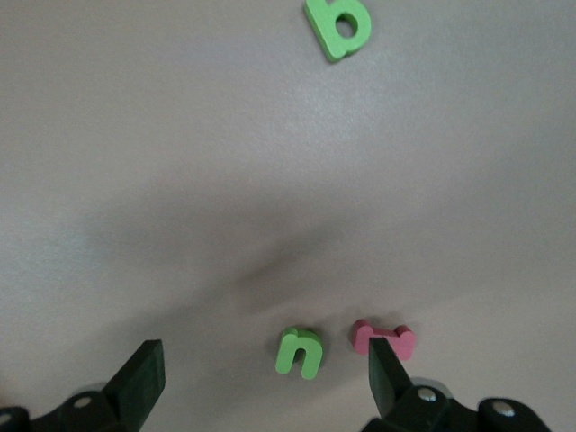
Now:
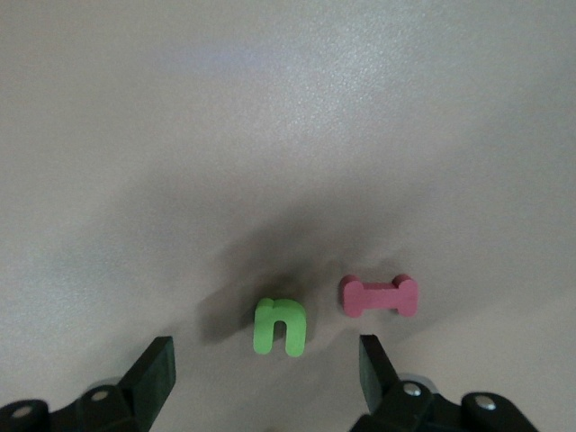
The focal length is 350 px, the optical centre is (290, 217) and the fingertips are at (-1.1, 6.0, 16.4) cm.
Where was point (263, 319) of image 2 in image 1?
[288, 344]
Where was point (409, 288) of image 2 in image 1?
[408, 338]
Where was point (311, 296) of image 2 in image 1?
[328, 333]
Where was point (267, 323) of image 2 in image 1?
[291, 348]
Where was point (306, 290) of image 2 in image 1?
[325, 327]
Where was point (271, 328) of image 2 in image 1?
[293, 353]
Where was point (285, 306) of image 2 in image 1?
[307, 337]
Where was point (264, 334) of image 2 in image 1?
[286, 357]
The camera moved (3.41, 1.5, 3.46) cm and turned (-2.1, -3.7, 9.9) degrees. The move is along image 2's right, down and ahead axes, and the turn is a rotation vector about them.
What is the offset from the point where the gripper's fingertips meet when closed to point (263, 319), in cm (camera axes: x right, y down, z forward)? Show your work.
Same point in image 1: (288, 344)
Lens distortion: small
Without the rotation = (288, 344) rotated by (2.1, 3.7, -9.9) degrees = (331, 327)
Parallax in x = 331 - 263 = 68 px
Pixels from centre = 331 - 290 = 41 px
Depth = (focal length * move right - pixels from centre * move ahead) / parallax = (350 * 3.41 - 41 * 3.46) / 68 = (1193.5 - 141.86) / 68 = 1051.64 / 68 = 15.5 cm
Right of the camera = (x - centre x) * depth / focal length = (263 - 290) * 15.5 / 350 = -1.2 cm
Down from the camera = (y - centre y) * depth / focal length = (319 - 217) * 15.5 / 350 = 4.5 cm
From the fingertips = (right, down, depth) - fingertips = (-1.2, 4.5, 15.5) - (-1.1, 6.0, 16.4) = (-0.1, -1.5, -0.9) cm
Between the fingers? maybe
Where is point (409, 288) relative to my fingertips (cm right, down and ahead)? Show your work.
Same point in image 1: (408, 338)
Lens distortion: small
Without the rotation = (408, 338) rotated by (2.1, 3.7, -9.9) degrees = (451, 303)
Parallax in x = 451 - 409 = 42 px
Pixels from centre = 451 - 290 = 161 px
Depth = (focal length * move right - pixels from centre * move ahead) / parallax = (350 * 3.41 - 161 * 3.46) / 42 = (1193.5 - 557.06) / 42 = 636.44 / 42 = 15.2 cm
Right of the camera = (x - centre x) * depth / focal length = (409 - 290) * 15.2 / 350 = 5.2 cm
Down from the camera = (y - centre y) * depth / focal length = (288 - 217) * 15.2 / 350 = 3.1 cm
From the fingertips = (right, down, depth) - fingertips = (5.2, 3.1, 15.2) - (-1.1, 6.0, 16.4) = (6.3, -2.9, -1.2) cm
Between the fingers? no
